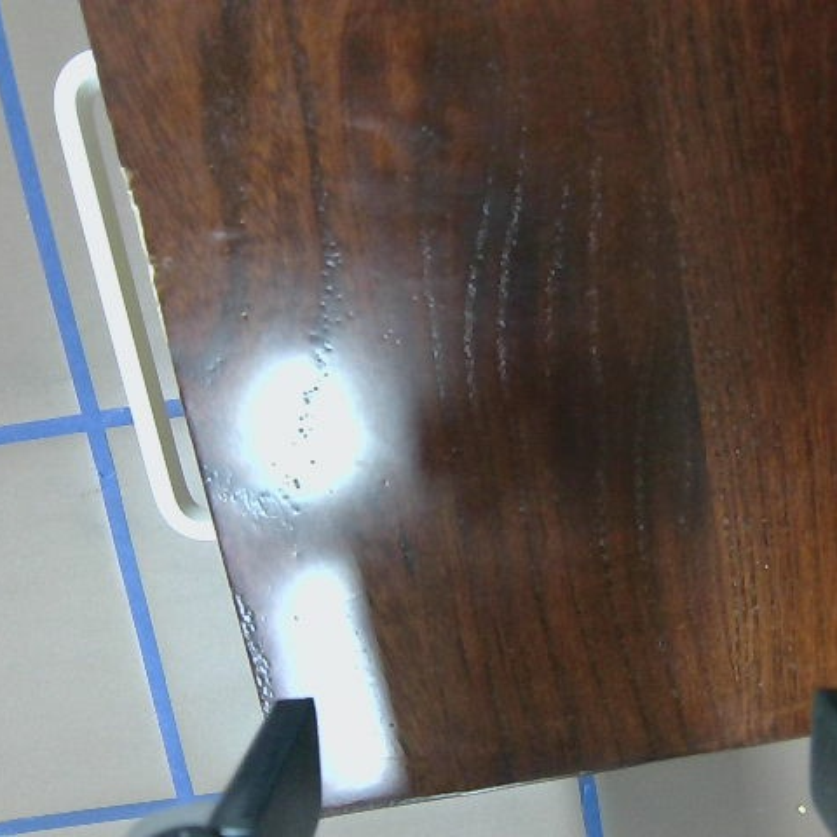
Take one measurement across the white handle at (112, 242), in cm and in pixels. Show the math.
Physical size ~ 16.3 cm
Opposite edges: (67, 63), (188, 536)
Size in pixels = sqrt((188 - 67)**2 + (536 - 63)**2) = 488 px
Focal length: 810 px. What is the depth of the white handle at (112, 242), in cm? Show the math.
Distance = focal length * physical size / size in pixels = 810 * 16.3 / 488 = 27.1 cm
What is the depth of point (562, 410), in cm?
23.7
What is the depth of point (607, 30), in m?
0.22
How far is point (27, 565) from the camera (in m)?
0.46
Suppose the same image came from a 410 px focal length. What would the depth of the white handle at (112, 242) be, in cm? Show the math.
Distance = focal length * physical size / size in pixels = 410 * 16.3 / 488 = 13.7 cm
